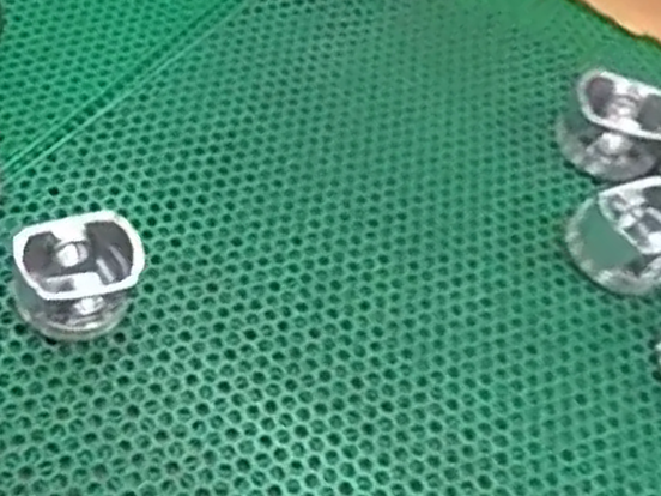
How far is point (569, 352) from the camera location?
61.1 cm

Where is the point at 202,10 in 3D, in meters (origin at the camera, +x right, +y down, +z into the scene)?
(-0.111, -0.198, 0.732)

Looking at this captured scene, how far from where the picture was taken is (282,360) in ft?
1.817

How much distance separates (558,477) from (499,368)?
0.076 meters

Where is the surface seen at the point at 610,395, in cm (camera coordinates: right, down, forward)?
(17.2, 9.6, 59.8)

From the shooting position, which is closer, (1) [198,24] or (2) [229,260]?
(2) [229,260]

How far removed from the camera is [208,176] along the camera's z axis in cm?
62.5

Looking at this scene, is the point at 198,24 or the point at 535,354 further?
the point at 198,24

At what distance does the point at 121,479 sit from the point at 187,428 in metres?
0.051

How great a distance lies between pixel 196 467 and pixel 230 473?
0.020 meters

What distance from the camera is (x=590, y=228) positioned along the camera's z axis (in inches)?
26.26

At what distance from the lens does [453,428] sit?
1.826ft

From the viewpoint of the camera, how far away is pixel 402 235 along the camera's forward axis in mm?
636

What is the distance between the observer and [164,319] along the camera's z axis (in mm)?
548

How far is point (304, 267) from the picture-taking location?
1.975 feet

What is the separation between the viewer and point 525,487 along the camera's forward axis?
0.545 meters

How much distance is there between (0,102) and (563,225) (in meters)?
0.423

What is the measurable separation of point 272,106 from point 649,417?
338 mm

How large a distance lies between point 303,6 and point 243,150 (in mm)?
169

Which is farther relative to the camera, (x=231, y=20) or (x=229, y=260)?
(x=231, y=20)

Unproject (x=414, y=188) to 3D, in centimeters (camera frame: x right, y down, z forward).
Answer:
(5.6, -4.2, 66.8)
